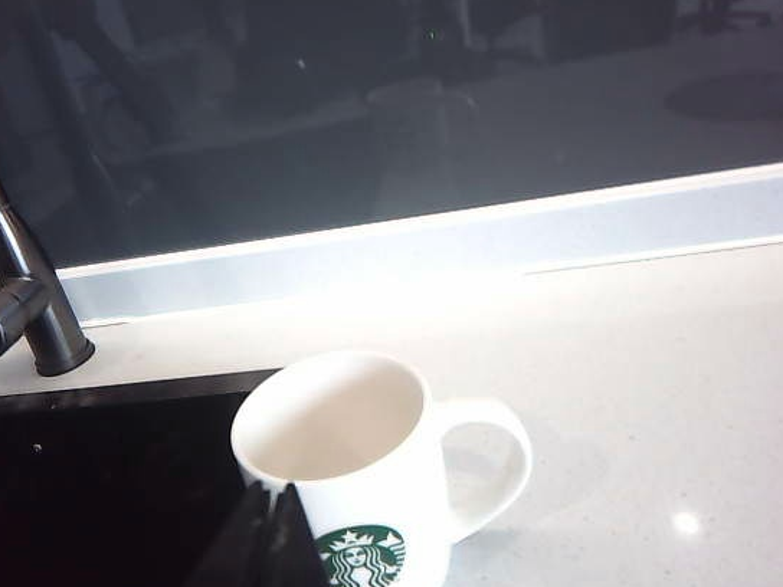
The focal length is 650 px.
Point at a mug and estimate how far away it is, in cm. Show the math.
Pixel: (347, 425)
Edges: (270, 377), (464, 538)
Apparent size = sqrt((464 - 270)^2 + (538 - 377)^2) = 252 px
Real size: about 11.5 cm
Distance from the camera = focal length * real size / apparent size = 650 * 11.5 / 252 = 29.7 cm
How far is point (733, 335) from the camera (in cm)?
40.0
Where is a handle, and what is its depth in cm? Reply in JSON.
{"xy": [465, 410], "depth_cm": 27.7}
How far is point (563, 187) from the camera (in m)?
0.50
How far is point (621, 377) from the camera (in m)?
0.39
